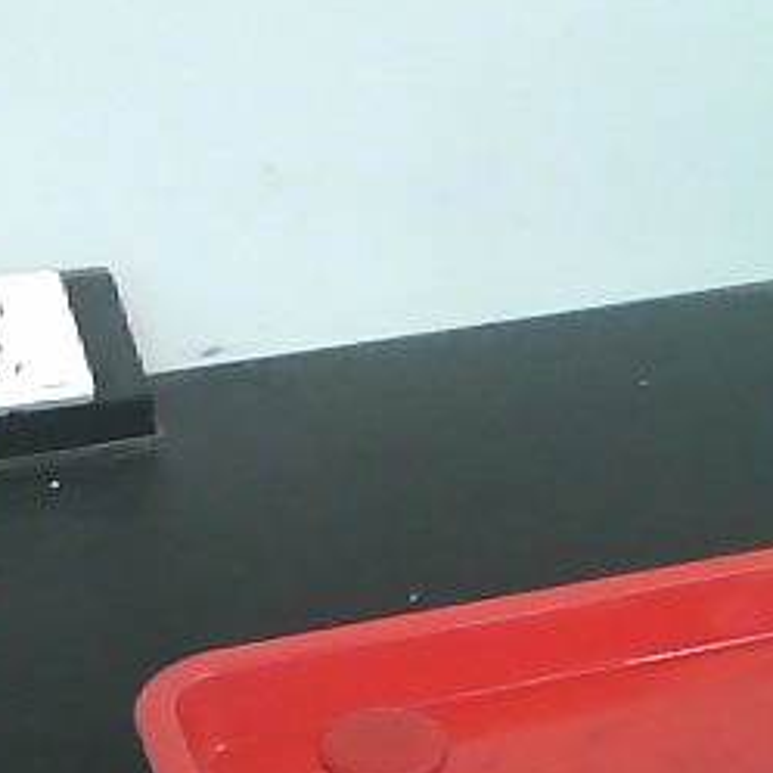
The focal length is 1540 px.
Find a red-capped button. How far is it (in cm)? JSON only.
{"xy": [377, 752], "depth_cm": 45.4}
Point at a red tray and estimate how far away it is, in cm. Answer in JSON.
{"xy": [693, 743], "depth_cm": 59.0}
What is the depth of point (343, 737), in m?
0.46
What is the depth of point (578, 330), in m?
0.98
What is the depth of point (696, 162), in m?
1.00
